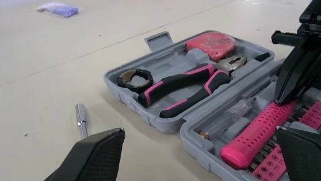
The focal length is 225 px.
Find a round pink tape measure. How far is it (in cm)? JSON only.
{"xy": [209, 44], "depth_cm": 32.6}
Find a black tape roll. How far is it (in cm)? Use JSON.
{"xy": [122, 81], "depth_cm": 26.8}
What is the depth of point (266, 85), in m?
0.256
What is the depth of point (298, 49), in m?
0.216
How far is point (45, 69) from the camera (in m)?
0.323
